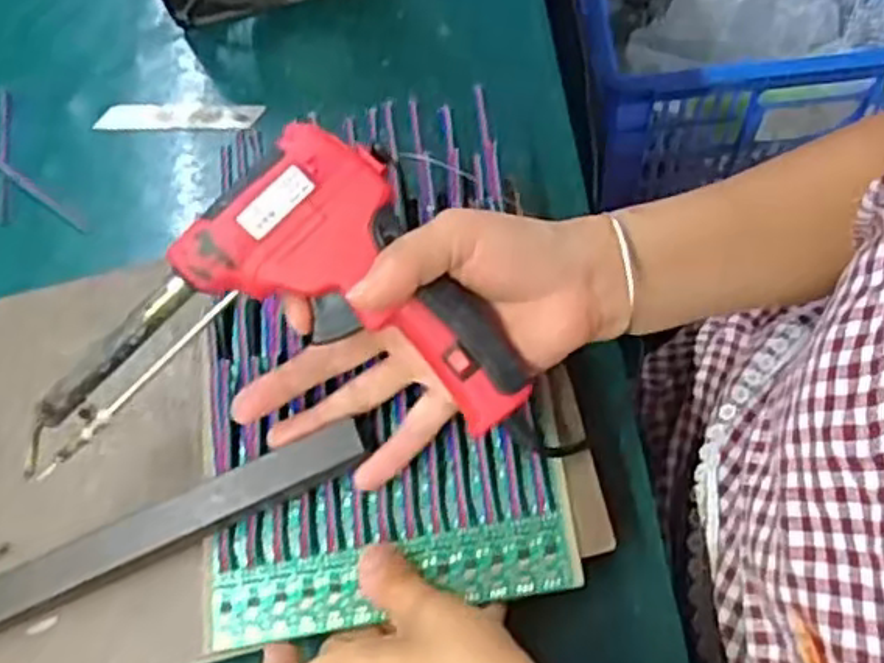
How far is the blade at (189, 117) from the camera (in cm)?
55.7
